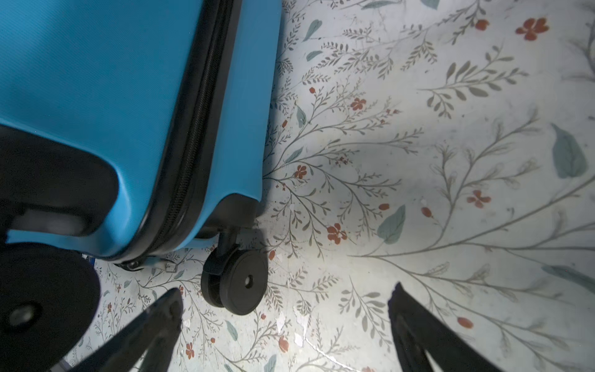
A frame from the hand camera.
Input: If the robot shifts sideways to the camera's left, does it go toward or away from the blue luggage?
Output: toward
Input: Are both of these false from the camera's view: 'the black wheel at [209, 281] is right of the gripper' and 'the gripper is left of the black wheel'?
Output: yes
